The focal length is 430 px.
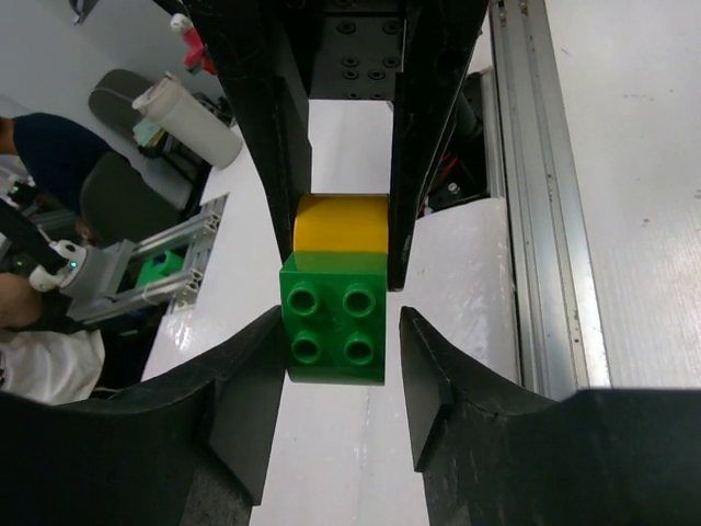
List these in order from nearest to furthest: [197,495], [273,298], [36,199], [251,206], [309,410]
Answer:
[197,495]
[309,410]
[273,298]
[251,206]
[36,199]

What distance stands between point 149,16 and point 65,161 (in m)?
1.305

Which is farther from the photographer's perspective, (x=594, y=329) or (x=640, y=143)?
(x=640, y=143)

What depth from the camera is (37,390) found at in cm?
82.5

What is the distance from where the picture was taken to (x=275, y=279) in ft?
1.976

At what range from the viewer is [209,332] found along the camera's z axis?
63.5 centimetres

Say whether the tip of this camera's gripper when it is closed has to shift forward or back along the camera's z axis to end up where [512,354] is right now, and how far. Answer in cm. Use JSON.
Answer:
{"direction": "forward", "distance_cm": 21.1}

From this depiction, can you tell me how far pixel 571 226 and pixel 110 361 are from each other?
0.956m

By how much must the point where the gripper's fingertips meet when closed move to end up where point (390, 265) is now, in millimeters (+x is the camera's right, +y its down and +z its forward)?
(17, -17, 3)

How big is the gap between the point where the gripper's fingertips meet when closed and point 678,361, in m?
0.274

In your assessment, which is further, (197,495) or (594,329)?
(594,329)

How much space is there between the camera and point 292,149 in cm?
14.2

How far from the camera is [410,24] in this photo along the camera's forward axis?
0.361ft

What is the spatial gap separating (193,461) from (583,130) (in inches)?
18.28

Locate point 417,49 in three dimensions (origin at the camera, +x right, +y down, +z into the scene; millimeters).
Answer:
(15, -55, 113)

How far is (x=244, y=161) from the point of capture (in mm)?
833

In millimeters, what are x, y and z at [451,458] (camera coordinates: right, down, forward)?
(15, 32, 68)

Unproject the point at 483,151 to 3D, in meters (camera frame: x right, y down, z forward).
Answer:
(0.138, -0.121, 0.479)

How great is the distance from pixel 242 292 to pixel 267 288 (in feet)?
0.185

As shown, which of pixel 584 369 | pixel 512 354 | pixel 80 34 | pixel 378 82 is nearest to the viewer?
pixel 378 82

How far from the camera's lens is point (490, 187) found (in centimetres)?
44.9

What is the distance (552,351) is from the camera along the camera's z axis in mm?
355

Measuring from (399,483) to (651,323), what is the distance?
0.238m

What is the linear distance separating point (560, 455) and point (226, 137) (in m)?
0.890

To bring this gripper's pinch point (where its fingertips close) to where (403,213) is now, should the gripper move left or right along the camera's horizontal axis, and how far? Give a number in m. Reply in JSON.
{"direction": "right", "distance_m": 0.020}

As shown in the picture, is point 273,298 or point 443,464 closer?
point 443,464

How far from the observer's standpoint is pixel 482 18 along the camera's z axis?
0.349 ft
